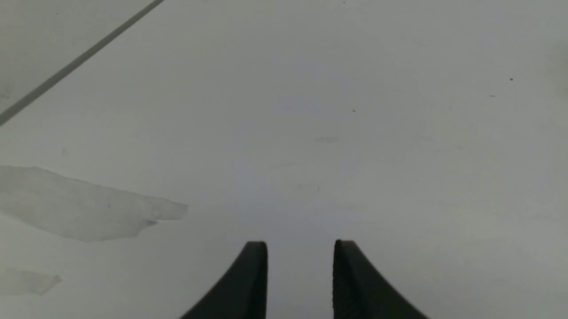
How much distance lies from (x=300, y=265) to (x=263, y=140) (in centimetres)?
11.2

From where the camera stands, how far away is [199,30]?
0.432m

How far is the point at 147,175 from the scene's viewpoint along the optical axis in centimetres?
27.7

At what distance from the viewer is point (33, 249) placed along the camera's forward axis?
0.231 m

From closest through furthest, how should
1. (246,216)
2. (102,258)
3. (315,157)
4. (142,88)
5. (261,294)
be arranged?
1. (261,294)
2. (102,258)
3. (246,216)
4. (315,157)
5. (142,88)

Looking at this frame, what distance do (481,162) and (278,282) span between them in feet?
0.612

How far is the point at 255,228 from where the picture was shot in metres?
0.251

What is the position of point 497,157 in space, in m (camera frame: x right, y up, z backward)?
(0.164, 0.005, -0.313)

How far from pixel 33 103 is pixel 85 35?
11.7 cm

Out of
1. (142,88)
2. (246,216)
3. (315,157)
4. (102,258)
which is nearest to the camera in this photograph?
(102,258)

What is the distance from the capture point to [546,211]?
0.276 metres

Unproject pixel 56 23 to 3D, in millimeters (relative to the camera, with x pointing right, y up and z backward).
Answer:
(-243, 150, -425)

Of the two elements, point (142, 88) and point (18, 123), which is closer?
point (18, 123)

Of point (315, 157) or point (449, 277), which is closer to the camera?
point (449, 277)

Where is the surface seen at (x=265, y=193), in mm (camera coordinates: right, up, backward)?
(-14, -20, -272)

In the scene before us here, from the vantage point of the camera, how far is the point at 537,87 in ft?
1.287

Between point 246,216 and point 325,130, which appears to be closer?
point 246,216

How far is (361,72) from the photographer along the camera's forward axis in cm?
39.3

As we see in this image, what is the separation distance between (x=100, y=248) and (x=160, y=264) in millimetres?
38

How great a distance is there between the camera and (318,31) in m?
0.450

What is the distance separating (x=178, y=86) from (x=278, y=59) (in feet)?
0.343

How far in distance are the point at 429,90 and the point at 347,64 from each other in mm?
83

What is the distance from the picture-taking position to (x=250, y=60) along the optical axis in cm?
39.6
